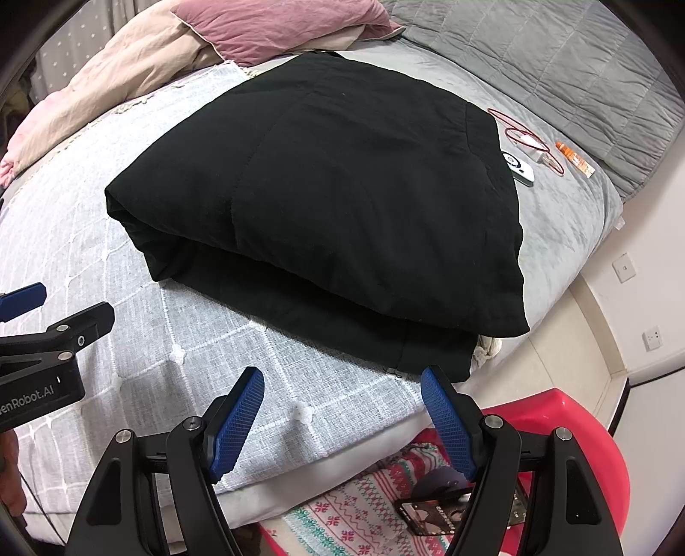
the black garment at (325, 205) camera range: 0.12 metres
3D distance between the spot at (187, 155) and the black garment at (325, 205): 0.09 metres
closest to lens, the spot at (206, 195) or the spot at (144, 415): the spot at (206, 195)
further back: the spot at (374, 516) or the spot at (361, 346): the spot at (374, 516)
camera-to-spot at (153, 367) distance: 0.15 metres
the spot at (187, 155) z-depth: 0.11 metres
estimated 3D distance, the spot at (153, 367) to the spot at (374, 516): 0.28 metres
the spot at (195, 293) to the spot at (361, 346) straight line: 0.13 metres
